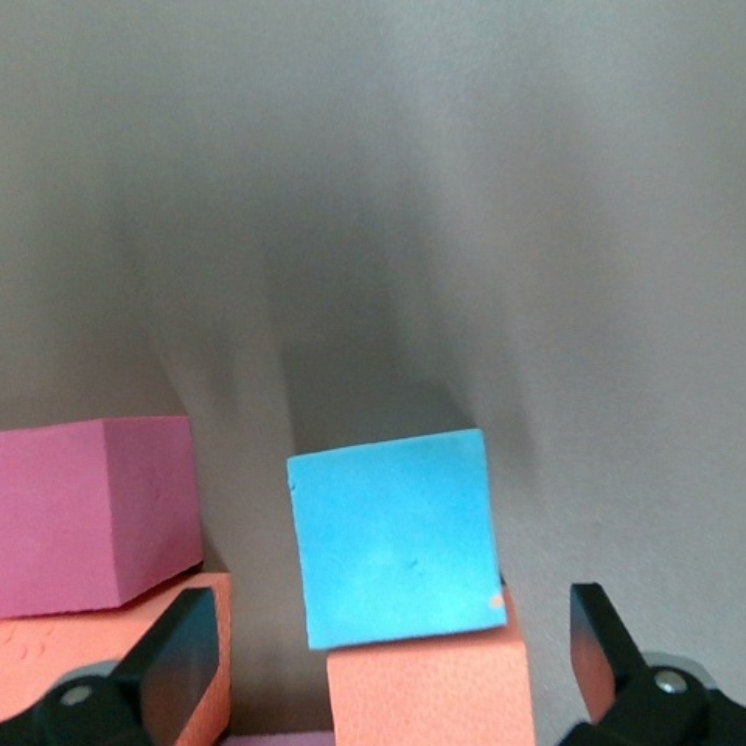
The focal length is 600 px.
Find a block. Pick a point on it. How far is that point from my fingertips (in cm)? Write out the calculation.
Where the fingertips would meet: pixel (394, 594), depth ≈ 16.4 cm
Block: pixel (59, 519), depth ≈ 18.7 cm
Ahead = object depth − fingertip depth = 18.7 − 16.4 = 2.3 cm
Right of the fingertips ≈ -10.7 cm
Down from the fingertips ≈ -1.4 cm
Straight-line distance = √(ahead² + right² + down²) = √(2.3² + (-10.7)² + (-1.4)²) = 11.0 cm
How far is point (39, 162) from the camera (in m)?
0.262
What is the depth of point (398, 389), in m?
0.247
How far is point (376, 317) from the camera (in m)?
0.250
